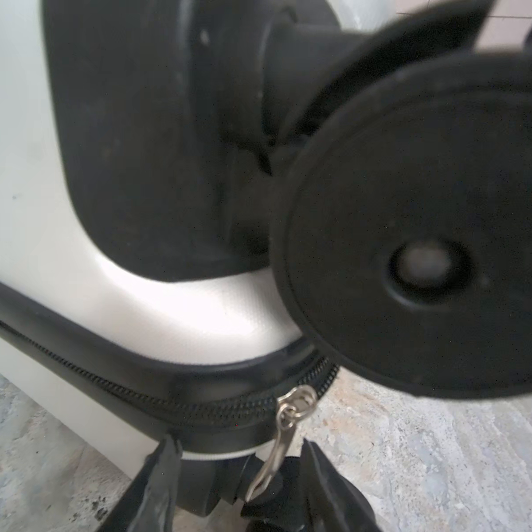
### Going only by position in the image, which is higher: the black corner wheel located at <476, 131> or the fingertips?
the black corner wheel located at <476, 131>

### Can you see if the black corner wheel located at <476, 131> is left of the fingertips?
no

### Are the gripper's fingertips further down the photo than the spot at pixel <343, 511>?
no

